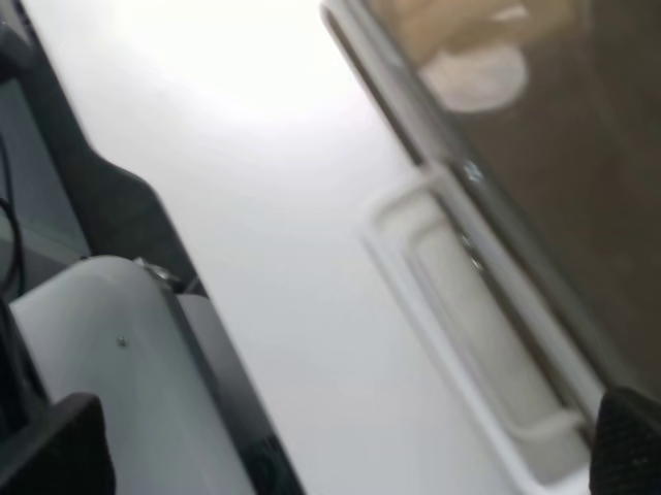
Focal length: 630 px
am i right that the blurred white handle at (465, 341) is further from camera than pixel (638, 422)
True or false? true
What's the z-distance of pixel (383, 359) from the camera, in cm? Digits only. 33.9
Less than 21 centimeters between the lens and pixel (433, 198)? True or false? false
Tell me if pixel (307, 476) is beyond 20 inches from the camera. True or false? false
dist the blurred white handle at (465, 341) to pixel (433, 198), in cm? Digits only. 8.1
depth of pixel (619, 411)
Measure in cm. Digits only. 10.4
